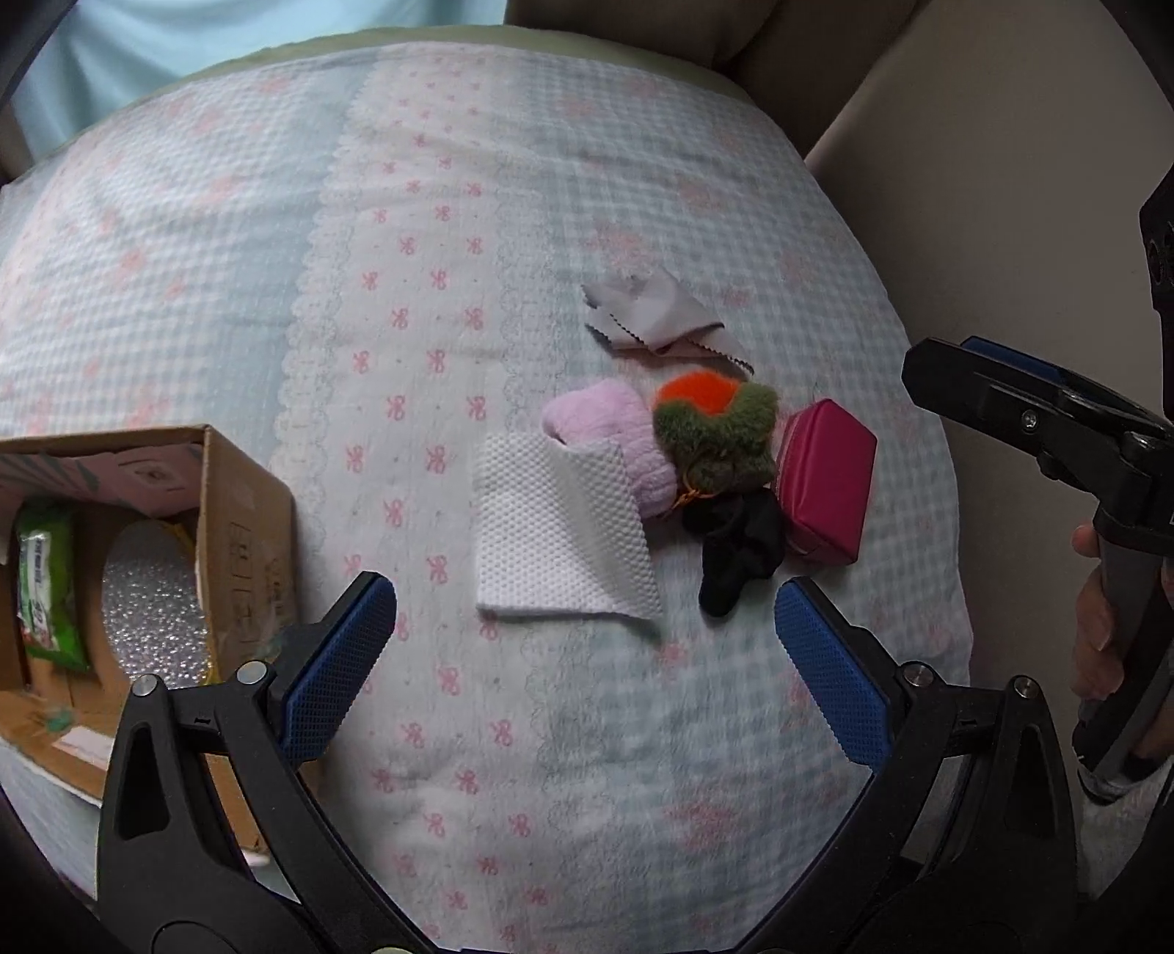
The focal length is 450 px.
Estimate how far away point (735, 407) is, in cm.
22.7
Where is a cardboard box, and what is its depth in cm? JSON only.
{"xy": [254, 568], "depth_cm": 15.2}
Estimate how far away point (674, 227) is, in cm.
33.9
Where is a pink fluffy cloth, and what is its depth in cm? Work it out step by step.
Location: (609, 409)
Edge pixels: (568, 392), (676, 487)
Apparent size = sqrt((676 - 568)^2 + (487 - 392)^2) = 144 px
Real size: about 7.5 cm
Distance from the camera = focal length * real size / apparent size = 450 * 7.5 / 144 = 23.4 cm
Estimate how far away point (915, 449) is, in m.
0.336
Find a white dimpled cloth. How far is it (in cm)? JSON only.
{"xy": [560, 534], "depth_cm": 24.6}
